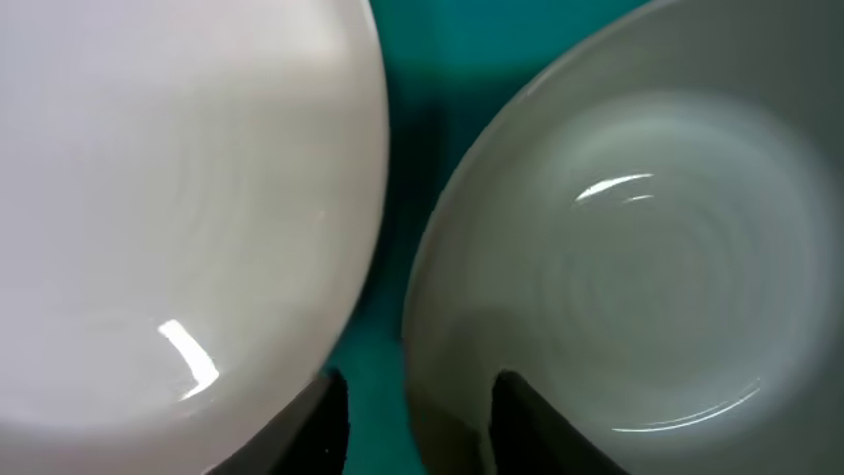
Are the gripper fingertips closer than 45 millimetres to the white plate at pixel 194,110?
no
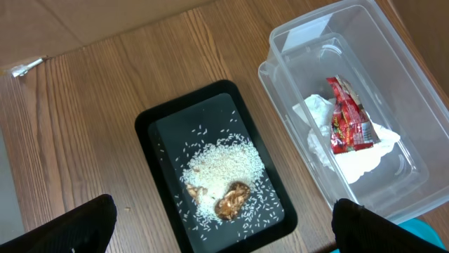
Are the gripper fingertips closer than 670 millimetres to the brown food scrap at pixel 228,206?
yes
